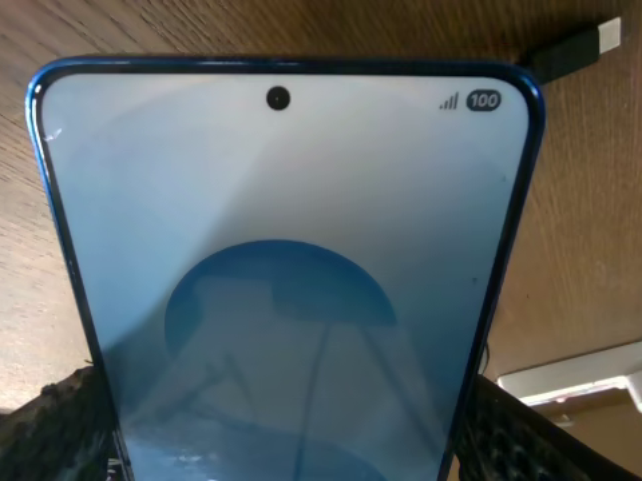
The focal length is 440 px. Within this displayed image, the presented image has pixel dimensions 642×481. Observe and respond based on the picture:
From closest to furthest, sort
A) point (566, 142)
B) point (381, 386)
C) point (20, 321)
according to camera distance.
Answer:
1. point (381, 386)
2. point (566, 142)
3. point (20, 321)

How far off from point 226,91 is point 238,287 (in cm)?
3.4

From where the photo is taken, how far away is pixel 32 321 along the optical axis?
0.210 meters

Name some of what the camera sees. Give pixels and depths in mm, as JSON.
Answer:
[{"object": "phone", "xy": [285, 267], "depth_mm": 76}]

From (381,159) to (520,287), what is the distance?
228 mm

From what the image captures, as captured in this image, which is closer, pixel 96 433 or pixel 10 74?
pixel 96 433

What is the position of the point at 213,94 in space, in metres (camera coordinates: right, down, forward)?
(-0.016, -0.022, 0.064)

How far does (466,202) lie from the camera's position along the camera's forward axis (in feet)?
0.234

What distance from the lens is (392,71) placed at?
0.063 metres

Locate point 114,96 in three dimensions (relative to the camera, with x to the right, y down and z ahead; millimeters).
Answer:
(-31, -22, 64)

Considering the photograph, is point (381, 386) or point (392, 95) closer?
point (392, 95)

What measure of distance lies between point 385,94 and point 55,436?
0.075m

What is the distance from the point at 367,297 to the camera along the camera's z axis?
0.079 meters

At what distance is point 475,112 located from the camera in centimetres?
6.5

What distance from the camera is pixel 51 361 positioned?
0.257 meters

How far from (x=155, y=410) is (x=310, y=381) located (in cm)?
3.4

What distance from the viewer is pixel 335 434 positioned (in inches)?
3.68

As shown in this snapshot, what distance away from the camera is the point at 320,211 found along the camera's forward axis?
7.2 centimetres
